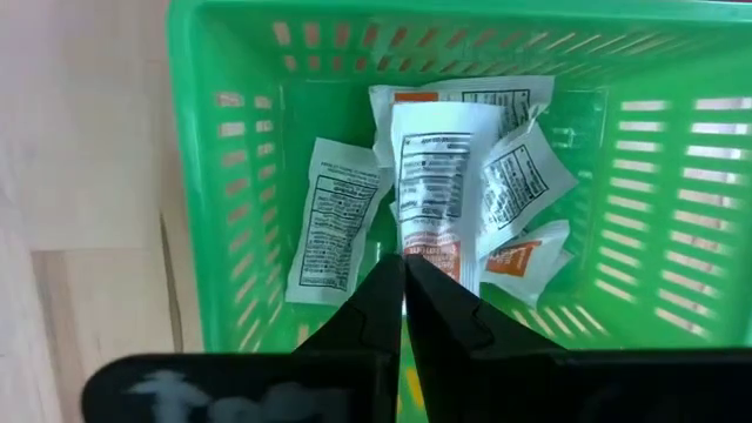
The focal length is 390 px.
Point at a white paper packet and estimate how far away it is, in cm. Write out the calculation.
Pixel: (525, 262)
Opposite edges: (505, 290), (557, 221)
Size in pixels = sqrt((557 - 505)^2 + (290 - 221)^2) = 86 px
Real size ≈ 3.4 cm
Distance = focal length * real size / size in pixels = 390 * 3.4 / 86 = 15.4 cm
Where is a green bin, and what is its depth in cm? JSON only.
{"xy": [277, 62], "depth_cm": 11.0}
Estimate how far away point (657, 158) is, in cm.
13.1
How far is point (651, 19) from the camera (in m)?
0.085
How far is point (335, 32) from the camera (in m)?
0.089
